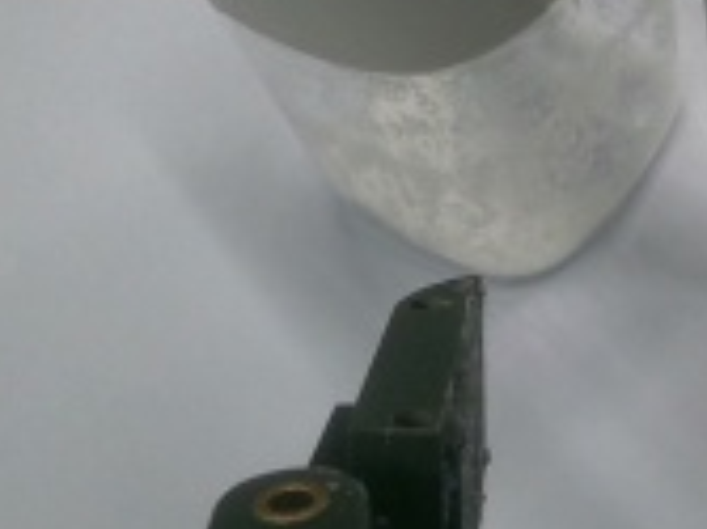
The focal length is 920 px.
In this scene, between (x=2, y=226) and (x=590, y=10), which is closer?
(x=590, y=10)

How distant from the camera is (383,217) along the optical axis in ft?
0.669

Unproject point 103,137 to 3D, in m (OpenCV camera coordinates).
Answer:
(-0.063, -0.033, 0.262)

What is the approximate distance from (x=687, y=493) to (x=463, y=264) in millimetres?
68

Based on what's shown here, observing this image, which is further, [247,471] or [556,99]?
[247,471]

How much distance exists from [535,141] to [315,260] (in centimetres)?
7.1

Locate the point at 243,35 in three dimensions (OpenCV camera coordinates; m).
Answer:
(-0.017, -0.038, 0.164)

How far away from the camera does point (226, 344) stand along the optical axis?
0.697ft

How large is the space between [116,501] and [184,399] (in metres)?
0.025

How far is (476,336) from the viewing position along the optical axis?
9.9 cm

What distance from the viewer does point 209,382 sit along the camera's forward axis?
0.685ft

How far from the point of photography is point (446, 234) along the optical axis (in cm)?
18.7

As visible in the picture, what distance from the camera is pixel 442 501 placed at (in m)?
0.073

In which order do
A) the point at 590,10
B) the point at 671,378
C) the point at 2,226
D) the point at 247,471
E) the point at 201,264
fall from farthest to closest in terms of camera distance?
1. the point at 2,226
2. the point at 201,264
3. the point at 247,471
4. the point at 671,378
5. the point at 590,10

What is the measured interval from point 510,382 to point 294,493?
115 mm

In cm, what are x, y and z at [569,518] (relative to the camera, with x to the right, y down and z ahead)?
(3.9, 4.7, 16.3)

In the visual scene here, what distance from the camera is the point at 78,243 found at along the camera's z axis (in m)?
0.245

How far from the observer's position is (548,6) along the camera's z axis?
0.137 meters

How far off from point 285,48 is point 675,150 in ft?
0.300

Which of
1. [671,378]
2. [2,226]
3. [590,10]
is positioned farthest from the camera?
[2,226]

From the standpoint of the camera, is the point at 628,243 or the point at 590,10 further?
the point at 628,243

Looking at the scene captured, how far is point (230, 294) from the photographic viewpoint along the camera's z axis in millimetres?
219

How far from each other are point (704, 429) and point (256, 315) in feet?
0.334
